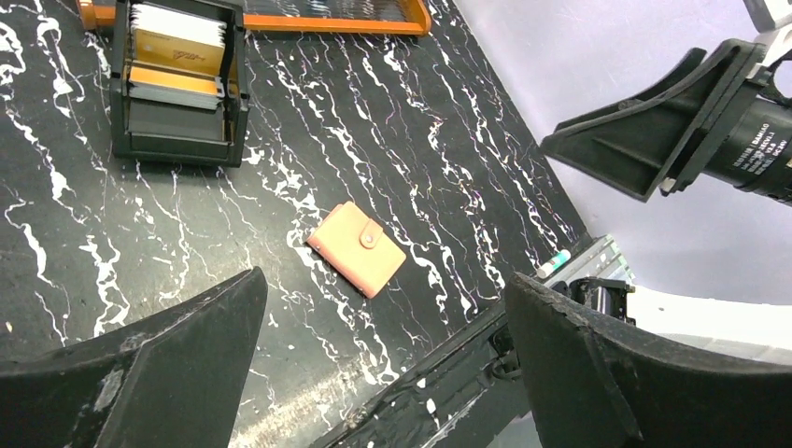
What's the lateral misalignment of the leather cover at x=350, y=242 relative to the jaws? (Unit: meters)
Answer:
I'd say 0.044 m to the left.
Depth of the leather cover from the viewer? (Unit: meters)
Answer:
That's 0.496 m.
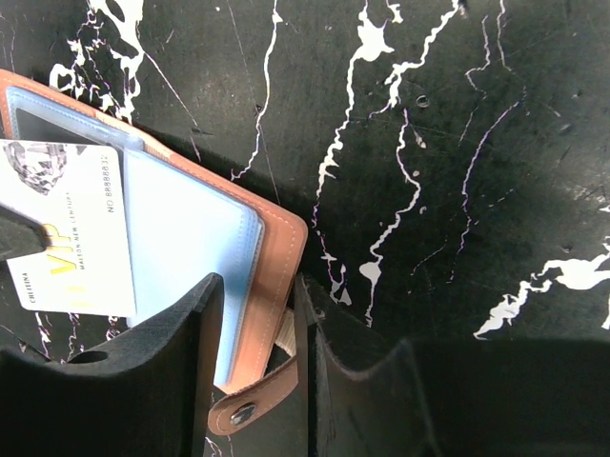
What's the lateral misalignment of the white card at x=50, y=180 relative to the jaws? (Unit: meters)
Answer:
I'd say 0.080 m to the left.
Depth of the white card from the viewer? (Unit: meters)
Answer:
That's 0.159 m.
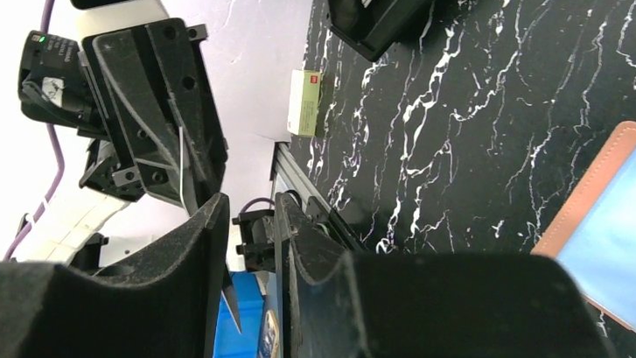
What's the lateral misalignment of the card holder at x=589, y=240 relative to the jaws? (Unit: meters)
Answer:
I'd say 0.191 m to the right.
Depth of the card holder from the viewer? (Unit: meters)
Answer:
That's 0.214 m.
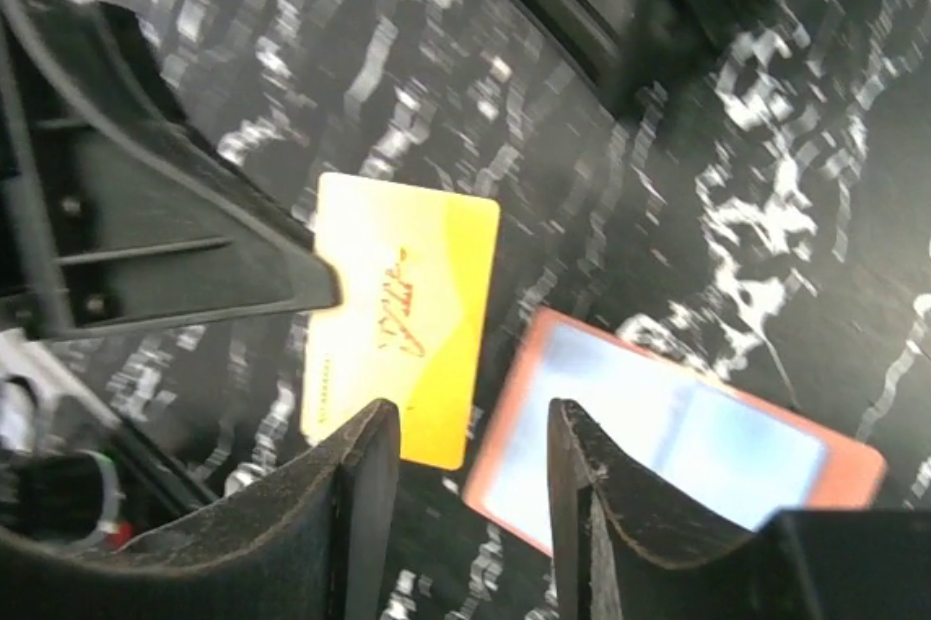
What's the lateral misalignment of the credit card at x=406, y=238 relative to the jaws? (Unit: meters)
Answer:
I'd say 0.020 m to the left.
Depth of the credit card at x=406, y=238 from the viewer? (Unit: meters)
Answer:
That's 0.200 m.
